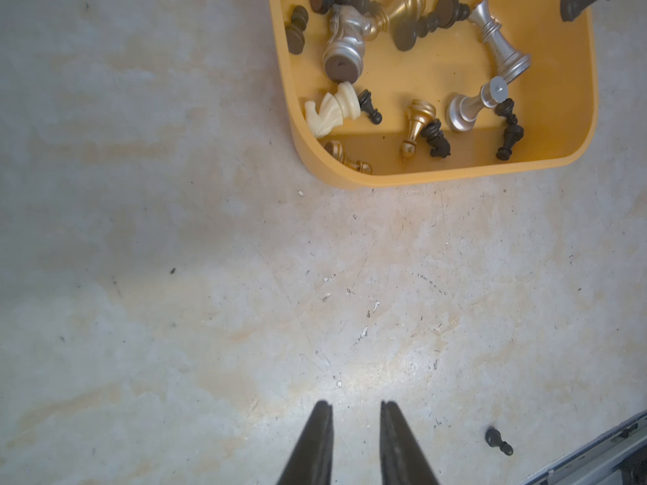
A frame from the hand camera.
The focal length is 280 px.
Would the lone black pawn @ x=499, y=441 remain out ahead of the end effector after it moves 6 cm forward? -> yep
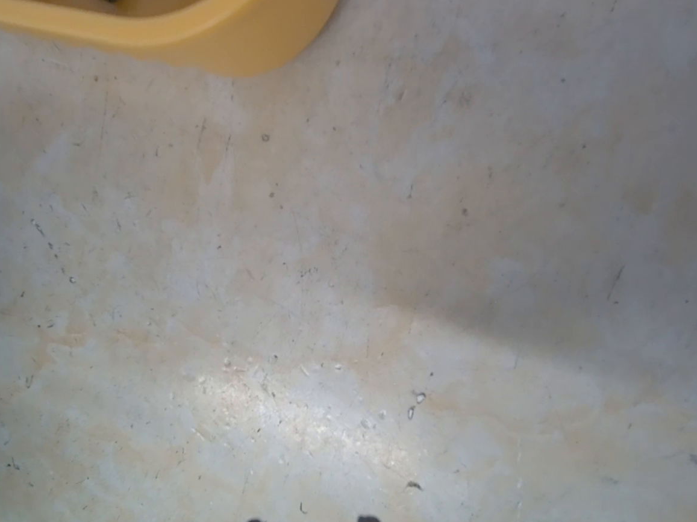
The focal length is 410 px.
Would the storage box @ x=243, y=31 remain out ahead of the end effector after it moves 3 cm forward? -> yep
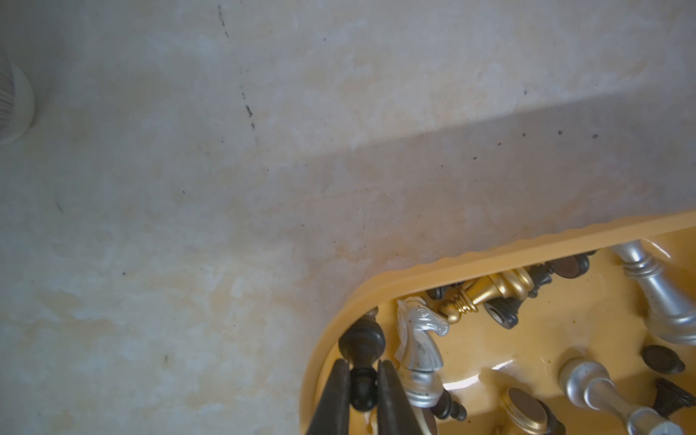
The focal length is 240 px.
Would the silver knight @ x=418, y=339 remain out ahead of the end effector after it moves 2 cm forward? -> yep
